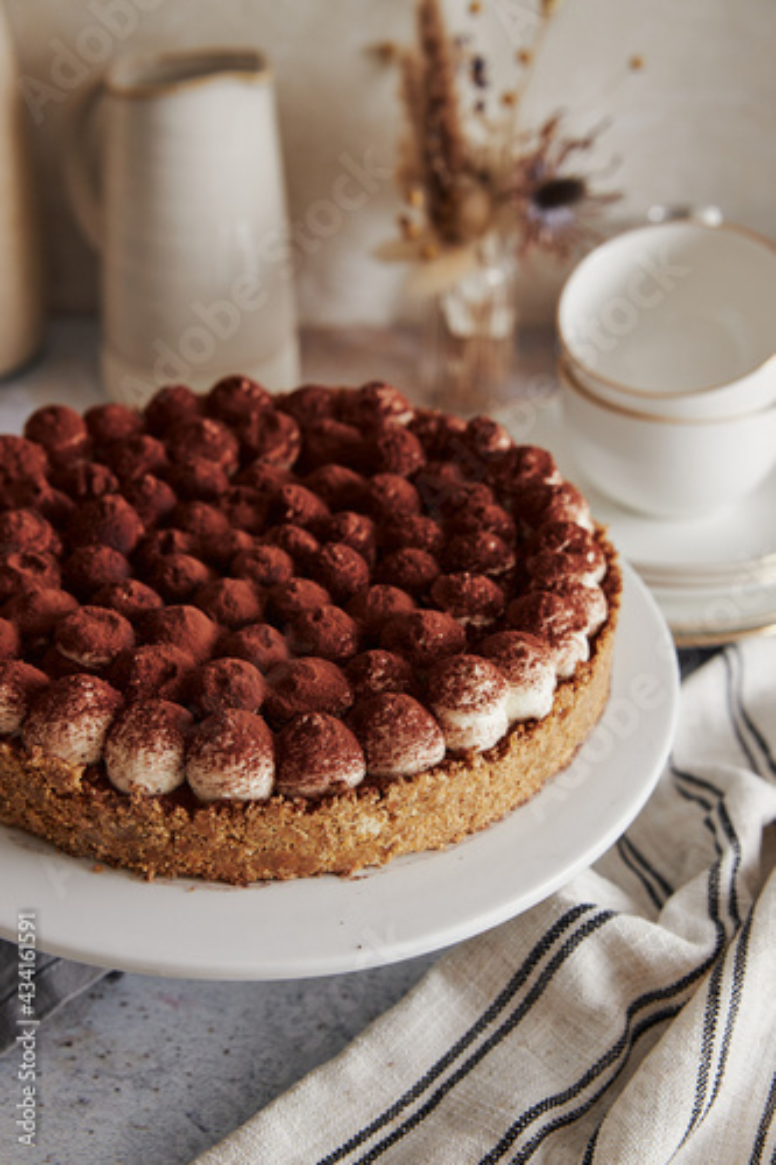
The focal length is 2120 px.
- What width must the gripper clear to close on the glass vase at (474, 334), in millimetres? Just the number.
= 53
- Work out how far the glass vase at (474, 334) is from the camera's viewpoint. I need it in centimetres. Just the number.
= 123.1
